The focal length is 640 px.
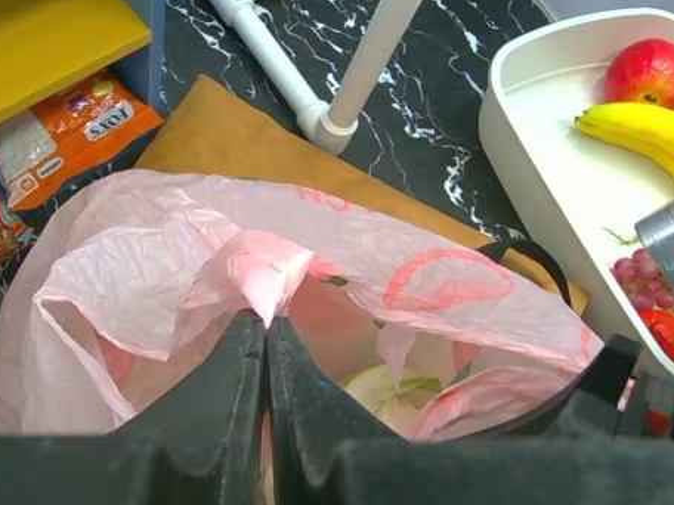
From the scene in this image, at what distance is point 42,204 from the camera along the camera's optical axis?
48.2 cm

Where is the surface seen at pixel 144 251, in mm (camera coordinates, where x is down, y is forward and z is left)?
(0, 217, 67)

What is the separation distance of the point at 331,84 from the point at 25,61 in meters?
0.31

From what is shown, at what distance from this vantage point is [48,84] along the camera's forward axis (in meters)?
0.40

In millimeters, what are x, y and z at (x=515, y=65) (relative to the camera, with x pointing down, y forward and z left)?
(-182, 640, -172)

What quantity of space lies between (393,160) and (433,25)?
0.18 m

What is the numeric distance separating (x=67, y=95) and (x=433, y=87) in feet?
1.20

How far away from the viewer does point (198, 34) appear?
61.6 cm

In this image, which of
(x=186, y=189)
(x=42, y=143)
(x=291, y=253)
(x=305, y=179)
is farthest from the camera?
(x=305, y=179)

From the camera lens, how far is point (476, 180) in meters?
0.64

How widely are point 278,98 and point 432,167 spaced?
0.534 feet

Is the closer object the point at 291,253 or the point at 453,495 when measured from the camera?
the point at 453,495

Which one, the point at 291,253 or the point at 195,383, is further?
the point at 291,253

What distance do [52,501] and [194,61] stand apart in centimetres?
61.8

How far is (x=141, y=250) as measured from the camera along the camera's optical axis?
217 millimetres

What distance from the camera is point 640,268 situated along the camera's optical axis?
60.7cm

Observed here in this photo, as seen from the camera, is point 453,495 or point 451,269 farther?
point 451,269

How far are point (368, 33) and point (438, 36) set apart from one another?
265 millimetres

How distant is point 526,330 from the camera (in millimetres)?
309

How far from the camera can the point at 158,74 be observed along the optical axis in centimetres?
48.6

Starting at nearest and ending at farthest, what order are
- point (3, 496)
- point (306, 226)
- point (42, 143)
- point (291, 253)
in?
point (3, 496), point (291, 253), point (306, 226), point (42, 143)

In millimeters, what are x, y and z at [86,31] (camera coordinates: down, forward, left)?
(-150, 418, 170)

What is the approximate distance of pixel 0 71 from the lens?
0.39 metres
